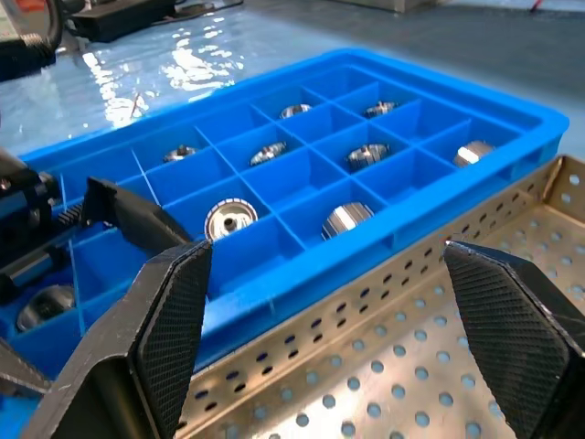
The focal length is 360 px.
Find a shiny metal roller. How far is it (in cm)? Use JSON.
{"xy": [345, 217], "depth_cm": 20.5}
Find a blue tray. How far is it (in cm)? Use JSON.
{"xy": [260, 283], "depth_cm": 15.1}
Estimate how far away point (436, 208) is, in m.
0.17
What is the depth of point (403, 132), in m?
0.28
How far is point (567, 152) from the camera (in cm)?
26.5
